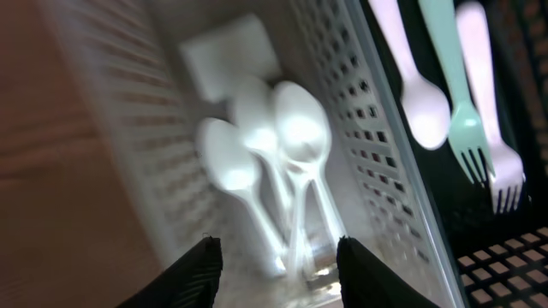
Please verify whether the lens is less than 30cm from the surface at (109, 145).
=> yes
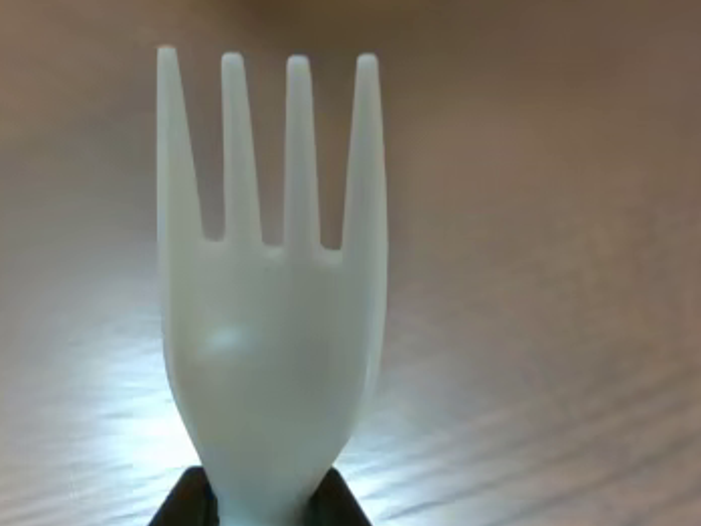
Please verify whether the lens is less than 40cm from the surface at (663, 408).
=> yes
